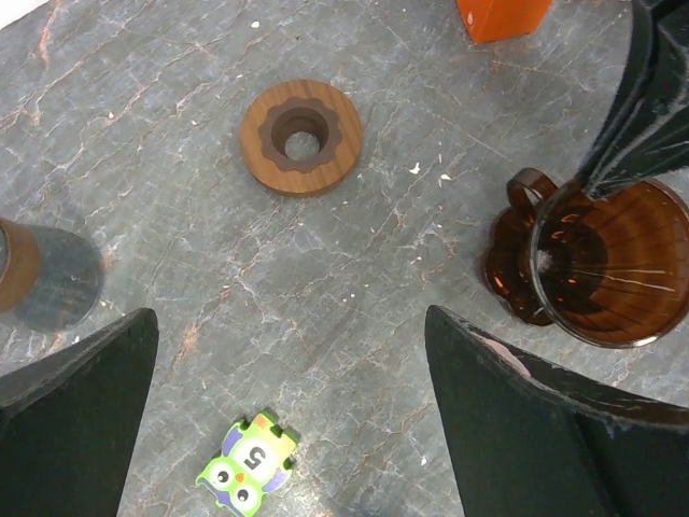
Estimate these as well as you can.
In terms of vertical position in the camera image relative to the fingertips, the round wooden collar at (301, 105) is further up.
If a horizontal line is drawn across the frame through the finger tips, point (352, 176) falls above it.
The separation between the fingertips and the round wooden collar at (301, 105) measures 11 inches.
